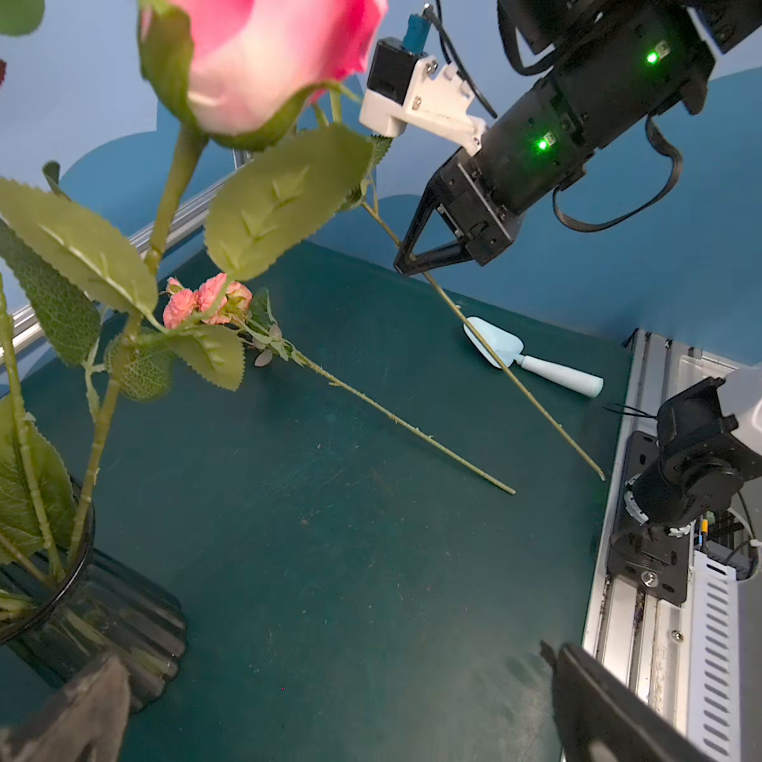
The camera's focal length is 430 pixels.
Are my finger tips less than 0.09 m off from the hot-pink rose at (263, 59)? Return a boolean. false
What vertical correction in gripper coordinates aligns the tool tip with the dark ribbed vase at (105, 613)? down: 0.143 m
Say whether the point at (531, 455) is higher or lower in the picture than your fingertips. higher
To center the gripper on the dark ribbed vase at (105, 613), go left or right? left
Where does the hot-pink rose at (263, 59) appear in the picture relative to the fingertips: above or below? above
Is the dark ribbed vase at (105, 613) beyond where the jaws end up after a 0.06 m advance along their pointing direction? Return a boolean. true
